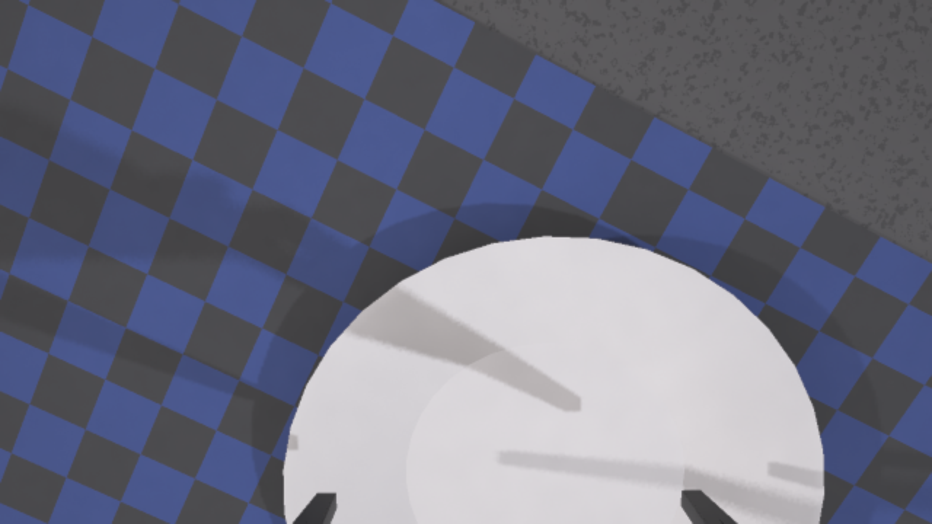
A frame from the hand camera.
What side-to-side motion aligns the claw with the plate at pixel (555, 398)? Give it in cm.
Answer:
right: 1.7
How far into the scene is the plate, counting from the camera? Give it in cm. Digits only.
Answer:
16.2
the move, not forward, that aims the claw at point (421, 252)? Give it in cm.
Answer:
left: 2.6 and up: 6.2
